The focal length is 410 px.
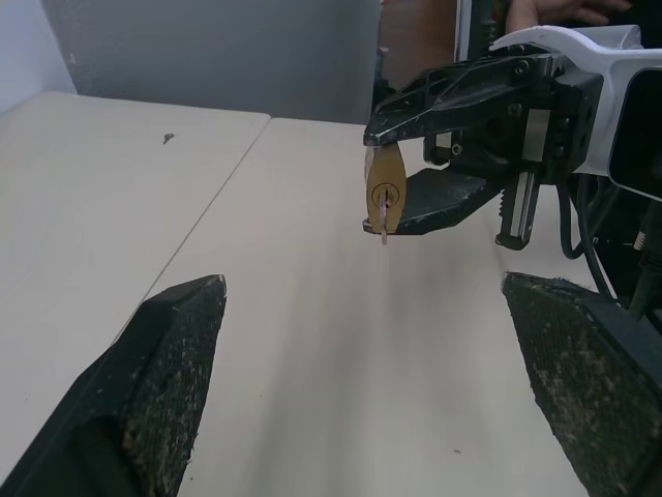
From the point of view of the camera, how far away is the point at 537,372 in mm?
86

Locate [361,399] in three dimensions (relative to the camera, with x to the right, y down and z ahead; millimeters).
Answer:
(19, 94, 258)

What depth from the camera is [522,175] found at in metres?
0.16

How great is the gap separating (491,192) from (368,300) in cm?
17.7

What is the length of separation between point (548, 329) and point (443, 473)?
0.596 ft

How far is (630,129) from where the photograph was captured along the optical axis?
0.14m

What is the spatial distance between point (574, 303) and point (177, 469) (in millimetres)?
76

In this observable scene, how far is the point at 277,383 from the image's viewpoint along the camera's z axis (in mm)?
267

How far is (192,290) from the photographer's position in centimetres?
8.4

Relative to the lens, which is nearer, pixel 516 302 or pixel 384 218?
pixel 516 302

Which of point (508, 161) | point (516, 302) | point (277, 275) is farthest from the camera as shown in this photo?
point (277, 275)

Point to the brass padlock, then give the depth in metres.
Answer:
[386,194], 0.122 metres

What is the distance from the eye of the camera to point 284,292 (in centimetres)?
33.1

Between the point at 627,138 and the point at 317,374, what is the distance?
0.696 feet

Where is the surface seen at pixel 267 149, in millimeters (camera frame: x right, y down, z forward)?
(-82, -130, 524)

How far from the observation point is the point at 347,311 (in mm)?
316

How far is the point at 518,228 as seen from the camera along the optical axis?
0.582 ft

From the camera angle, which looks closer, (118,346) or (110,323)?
(118,346)
